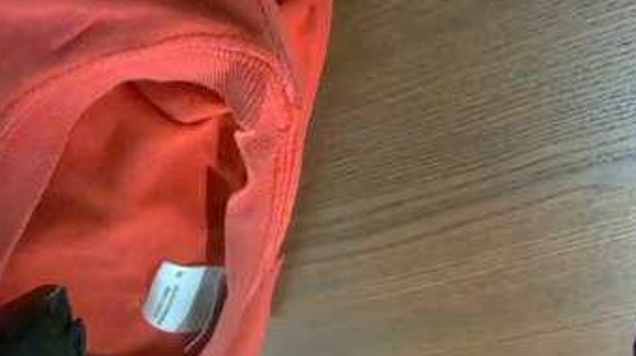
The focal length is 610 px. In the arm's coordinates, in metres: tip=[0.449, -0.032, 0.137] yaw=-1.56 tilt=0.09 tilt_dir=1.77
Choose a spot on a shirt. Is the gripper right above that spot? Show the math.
Shirt: at (44, 100)
Spot straight below the gripper: (392, 24)
Offset right in the picture ≈ -0.097 m
Offset up in the picture ≈ -0.003 m
Picture right, in the arm's axes = (cos(yaw), sin(yaw)) = (cos(-1.56), sin(-1.56)) = (0.011, -1.000)
Picture up, in the arm's axes = (-sin(yaw), cos(yaw)) = (1.000, 0.011)
Move = offset right × picture right + offset up × picture up = -0.097 × (0.011, -1.000) + (-0.003) × (1.000, 0.011) = (-0.004, 0.097) m
New position = tip + move = (0.449, -0.032) + (-0.004, 0.097) = (0.445, 0.065) m
Length of the move = √((-0.004)² + 0.097²) = 0.097 m
Lined up (within 0.02 m)? 0.097 ≥ 0.02, so no
